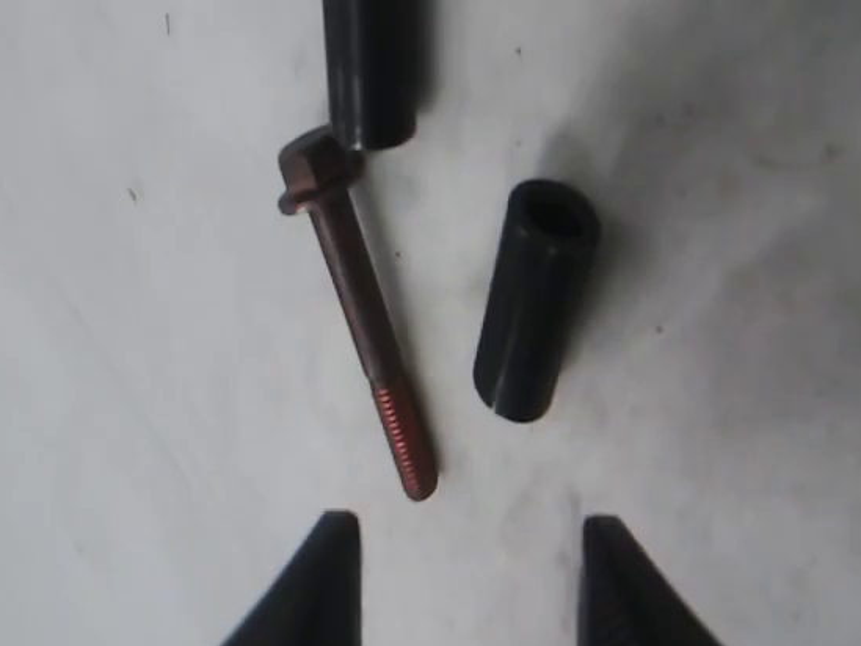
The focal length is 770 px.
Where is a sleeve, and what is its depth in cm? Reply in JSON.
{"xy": [535, 300], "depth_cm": 12.3}
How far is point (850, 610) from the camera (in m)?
0.139
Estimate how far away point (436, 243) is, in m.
0.148
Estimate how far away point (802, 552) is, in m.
0.138
